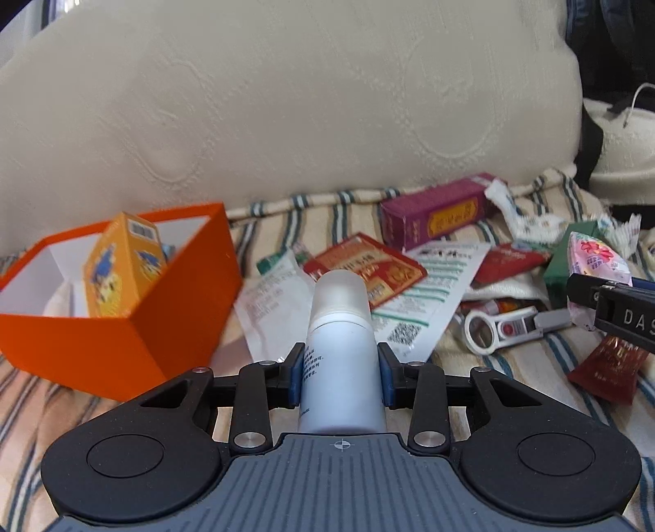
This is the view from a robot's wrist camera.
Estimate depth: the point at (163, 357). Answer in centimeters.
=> About 16.3 cm
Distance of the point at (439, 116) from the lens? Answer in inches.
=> About 13.4 in
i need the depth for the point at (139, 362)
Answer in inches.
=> About 6.0 in
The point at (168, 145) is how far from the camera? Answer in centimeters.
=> About 35.2 cm
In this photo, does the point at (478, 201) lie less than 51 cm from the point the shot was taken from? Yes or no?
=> Yes
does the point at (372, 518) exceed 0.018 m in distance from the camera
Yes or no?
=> Yes
